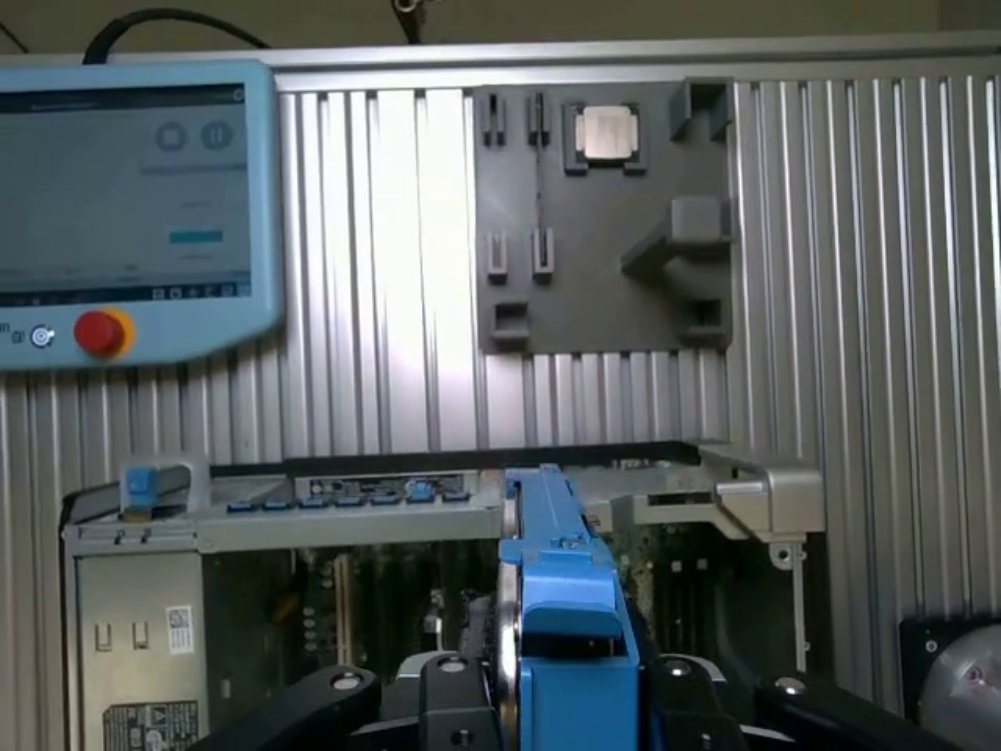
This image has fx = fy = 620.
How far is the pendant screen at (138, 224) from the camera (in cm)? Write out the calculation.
True size ≈ 22.5 cm
Opposite edges: (134, 64), (143, 364)
Size in pixels = √((143 - 134)² + (364 - 64)²) = 300 px
Distance from the camera = focal length × true size / size in pixels = 620 × 22.5 / 300 = 46.5 cm
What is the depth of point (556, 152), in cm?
49.5
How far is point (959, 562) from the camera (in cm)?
51.1
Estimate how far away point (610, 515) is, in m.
0.332
